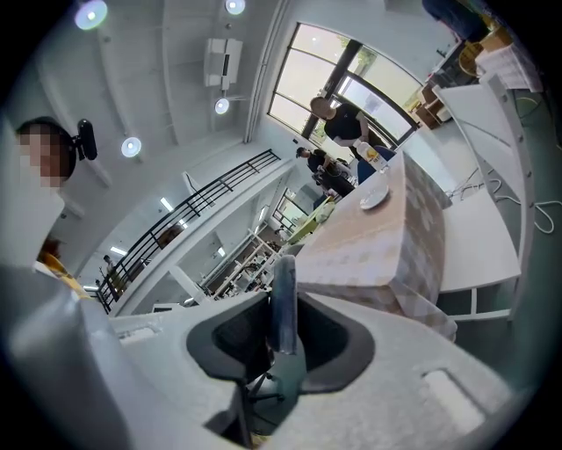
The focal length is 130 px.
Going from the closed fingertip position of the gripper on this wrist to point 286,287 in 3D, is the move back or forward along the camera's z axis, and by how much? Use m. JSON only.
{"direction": "back", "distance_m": 0.020}

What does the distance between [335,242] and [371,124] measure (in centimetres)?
424.4

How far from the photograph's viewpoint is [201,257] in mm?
3934

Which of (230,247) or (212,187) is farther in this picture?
(230,247)

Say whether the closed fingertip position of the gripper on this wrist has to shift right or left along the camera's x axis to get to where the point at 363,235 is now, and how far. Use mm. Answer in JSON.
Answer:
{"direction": "right", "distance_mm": 241}

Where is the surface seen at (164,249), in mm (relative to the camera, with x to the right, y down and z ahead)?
(-2912, 581, 2638)

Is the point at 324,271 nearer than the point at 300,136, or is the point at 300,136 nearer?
the point at 324,271

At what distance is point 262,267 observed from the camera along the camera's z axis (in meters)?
3.244

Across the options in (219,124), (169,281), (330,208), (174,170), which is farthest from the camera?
(219,124)

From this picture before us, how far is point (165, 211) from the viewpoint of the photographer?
3.380 metres

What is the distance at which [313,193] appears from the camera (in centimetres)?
472.1

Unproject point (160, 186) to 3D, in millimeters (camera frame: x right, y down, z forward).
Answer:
(-3853, -1233, 3240)

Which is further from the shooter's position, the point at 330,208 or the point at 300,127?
the point at 300,127

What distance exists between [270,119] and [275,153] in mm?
1344

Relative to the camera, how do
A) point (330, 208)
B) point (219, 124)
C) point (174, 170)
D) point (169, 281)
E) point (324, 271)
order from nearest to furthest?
1. point (324, 271)
2. point (330, 208)
3. point (169, 281)
4. point (174, 170)
5. point (219, 124)

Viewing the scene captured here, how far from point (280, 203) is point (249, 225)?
5.211 feet

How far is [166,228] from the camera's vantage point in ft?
10.135

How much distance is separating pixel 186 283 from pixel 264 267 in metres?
1.913

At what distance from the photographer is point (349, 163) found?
3.803m

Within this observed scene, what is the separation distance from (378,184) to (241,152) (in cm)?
538.8

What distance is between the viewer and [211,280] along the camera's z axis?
10.469 ft

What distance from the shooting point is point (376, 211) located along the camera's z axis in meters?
0.370

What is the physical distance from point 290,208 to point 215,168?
10.520 feet

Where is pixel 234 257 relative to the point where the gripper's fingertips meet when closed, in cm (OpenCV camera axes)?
(-131.8, 82.8, 345.3)

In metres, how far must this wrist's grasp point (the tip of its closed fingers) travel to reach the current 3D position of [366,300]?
0.228

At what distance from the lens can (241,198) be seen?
3.791 m

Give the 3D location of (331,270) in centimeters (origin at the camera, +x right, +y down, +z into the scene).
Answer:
(14.5, 13.1, 36.7)
